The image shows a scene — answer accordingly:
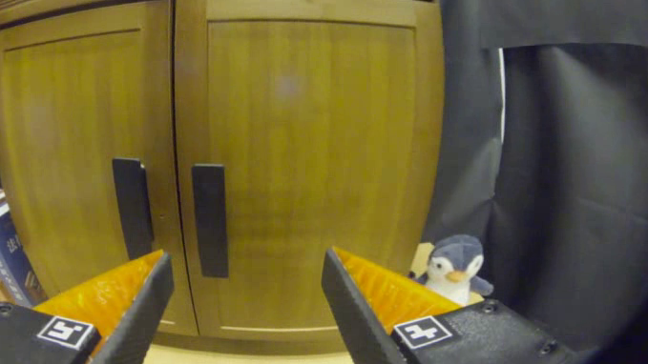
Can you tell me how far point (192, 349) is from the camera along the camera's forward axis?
446 millimetres

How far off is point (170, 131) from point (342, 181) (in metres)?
0.187

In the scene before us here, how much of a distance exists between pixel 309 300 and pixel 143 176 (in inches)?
10.91

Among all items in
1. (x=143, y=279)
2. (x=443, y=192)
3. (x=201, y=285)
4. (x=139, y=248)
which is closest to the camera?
(x=143, y=279)

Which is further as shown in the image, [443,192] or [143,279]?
[443,192]

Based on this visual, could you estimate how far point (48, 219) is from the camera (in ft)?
0.913

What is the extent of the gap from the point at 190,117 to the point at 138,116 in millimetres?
57

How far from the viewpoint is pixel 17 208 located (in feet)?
0.848

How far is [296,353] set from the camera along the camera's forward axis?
483mm

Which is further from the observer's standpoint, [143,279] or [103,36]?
[103,36]

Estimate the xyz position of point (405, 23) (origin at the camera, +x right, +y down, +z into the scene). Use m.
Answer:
(0.095, -0.177, 0.269)

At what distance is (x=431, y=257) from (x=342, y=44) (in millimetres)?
437

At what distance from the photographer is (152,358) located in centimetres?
39.6

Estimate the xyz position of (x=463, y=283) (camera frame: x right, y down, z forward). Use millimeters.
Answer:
(270, 219, 501)

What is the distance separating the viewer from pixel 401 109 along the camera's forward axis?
0.300 meters

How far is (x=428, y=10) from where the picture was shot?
267 mm

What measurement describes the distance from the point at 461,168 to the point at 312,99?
889 millimetres

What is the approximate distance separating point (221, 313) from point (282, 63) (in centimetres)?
37.4

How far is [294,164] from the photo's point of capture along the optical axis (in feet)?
1.000

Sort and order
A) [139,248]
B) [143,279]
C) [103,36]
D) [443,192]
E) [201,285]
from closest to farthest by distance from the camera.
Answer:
[143,279], [103,36], [139,248], [201,285], [443,192]

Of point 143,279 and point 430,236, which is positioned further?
point 430,236

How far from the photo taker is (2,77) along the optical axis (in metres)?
0.188

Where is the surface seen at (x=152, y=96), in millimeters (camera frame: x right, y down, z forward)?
(-169, -94, 256)
